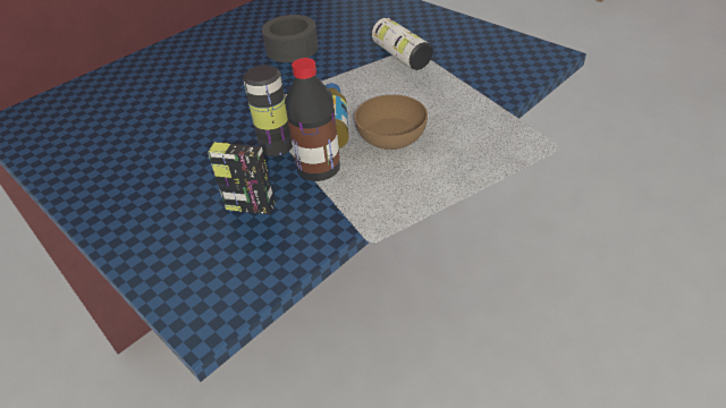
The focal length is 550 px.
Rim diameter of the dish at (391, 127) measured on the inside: 0.109 m
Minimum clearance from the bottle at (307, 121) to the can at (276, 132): 0.027 m
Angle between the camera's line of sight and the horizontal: 44°
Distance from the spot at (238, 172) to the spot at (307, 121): 0.114 m
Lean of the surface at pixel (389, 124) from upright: 89°
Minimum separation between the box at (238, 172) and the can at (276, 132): 0.097 m
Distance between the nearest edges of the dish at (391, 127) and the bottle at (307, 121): 0.045 m
